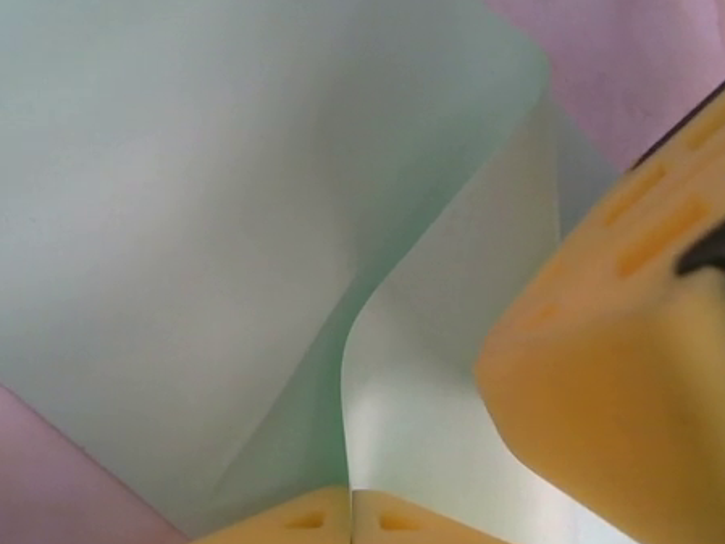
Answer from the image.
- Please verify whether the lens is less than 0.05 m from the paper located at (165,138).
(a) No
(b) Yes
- (a)
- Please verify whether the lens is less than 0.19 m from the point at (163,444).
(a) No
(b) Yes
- (b)
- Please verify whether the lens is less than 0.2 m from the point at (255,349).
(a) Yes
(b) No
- (a)
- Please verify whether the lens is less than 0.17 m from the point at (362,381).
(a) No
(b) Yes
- (b)
